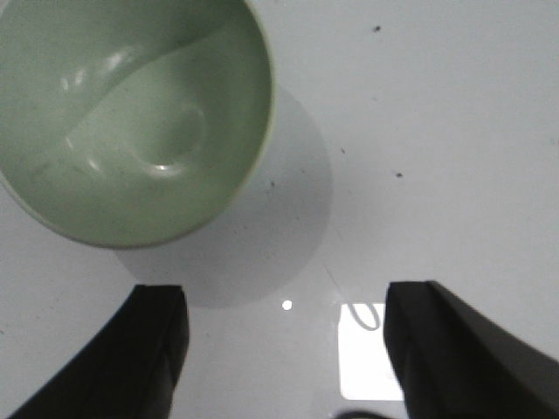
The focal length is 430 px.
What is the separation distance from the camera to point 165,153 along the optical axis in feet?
0.800

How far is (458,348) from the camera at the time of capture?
8.5 centimetres

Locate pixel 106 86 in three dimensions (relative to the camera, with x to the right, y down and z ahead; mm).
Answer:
(-99, -64, 241)

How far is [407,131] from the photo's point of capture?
0.772 ft

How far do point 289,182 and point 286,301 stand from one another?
66mm

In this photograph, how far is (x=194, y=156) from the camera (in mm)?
241

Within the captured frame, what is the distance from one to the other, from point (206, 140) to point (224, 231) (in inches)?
2.05

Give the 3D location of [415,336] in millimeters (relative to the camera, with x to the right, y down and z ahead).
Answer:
(27, 28, 89)

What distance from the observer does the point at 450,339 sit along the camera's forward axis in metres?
0.088

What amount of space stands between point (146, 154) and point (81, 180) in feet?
0.121

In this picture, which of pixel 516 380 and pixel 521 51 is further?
pixel 521 51

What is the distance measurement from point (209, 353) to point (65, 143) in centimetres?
13.8

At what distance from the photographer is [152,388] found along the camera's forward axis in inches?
3.09

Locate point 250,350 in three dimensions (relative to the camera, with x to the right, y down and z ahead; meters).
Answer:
(-0.018, 0.083, 0.236)

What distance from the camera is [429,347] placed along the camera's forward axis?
86 mm

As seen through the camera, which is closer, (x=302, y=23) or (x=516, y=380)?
(x=516, y=380)

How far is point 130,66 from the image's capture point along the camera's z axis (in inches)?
9.51

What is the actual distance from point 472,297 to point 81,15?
0.250m

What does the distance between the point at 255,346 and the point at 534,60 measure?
0.713 feet

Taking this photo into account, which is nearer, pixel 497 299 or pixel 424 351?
pixel 424 351

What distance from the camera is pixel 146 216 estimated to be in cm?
22.0
